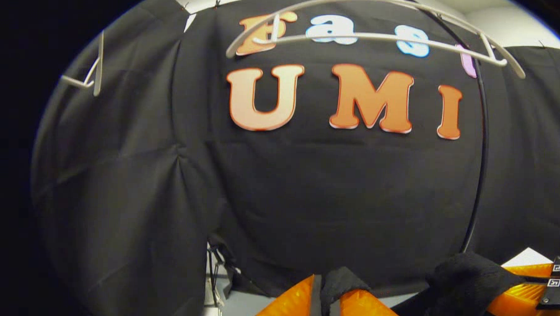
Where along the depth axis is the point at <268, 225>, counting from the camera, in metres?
It's 0.755 metres away.
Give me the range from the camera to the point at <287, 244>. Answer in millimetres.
About 749 millimetres from the camera.
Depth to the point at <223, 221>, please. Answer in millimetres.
Somewhere near 804 millimetres.
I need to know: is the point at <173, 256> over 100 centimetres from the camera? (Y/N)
N
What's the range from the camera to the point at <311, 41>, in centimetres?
Maybe 69.3 centimetres.
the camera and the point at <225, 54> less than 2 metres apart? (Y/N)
Y
